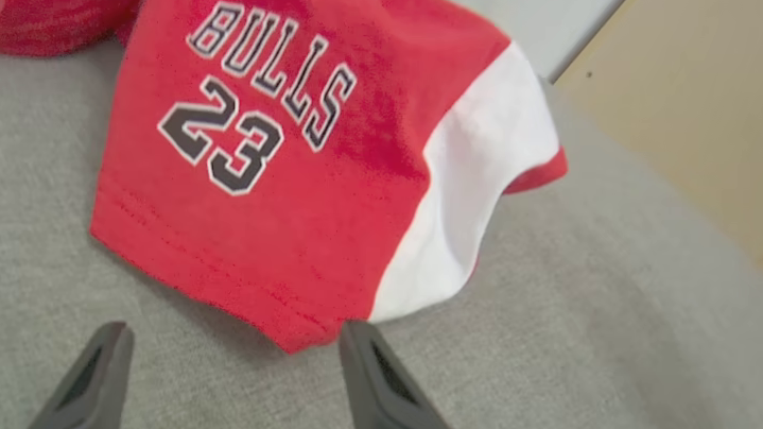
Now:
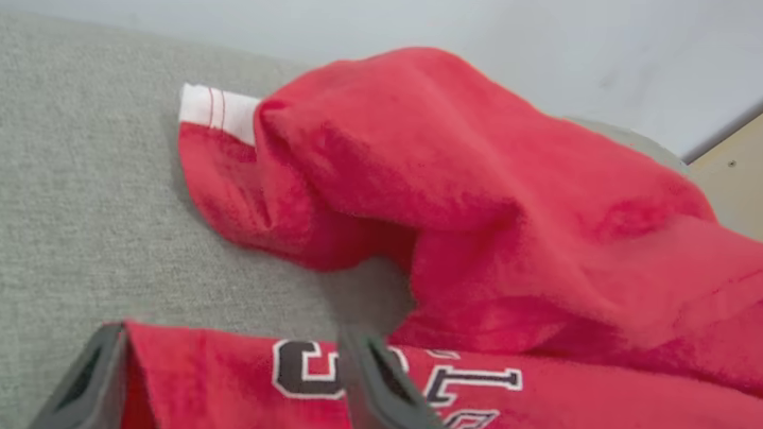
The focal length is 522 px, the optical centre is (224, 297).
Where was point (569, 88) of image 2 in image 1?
hidden
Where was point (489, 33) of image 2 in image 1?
out of view
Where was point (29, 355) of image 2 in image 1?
out of view
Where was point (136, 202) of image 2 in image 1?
out of view
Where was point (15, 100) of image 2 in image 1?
out of view
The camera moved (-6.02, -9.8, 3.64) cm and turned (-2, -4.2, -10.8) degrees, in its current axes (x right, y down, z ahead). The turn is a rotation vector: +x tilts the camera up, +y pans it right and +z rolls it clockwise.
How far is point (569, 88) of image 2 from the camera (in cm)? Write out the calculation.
In image 1: hidden, so can't triangulate
Estimated depth: about 79.2 cm
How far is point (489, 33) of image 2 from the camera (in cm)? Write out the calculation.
In image 1: out of view, so can't triangulate
Estimated depth: about 64.5 cm
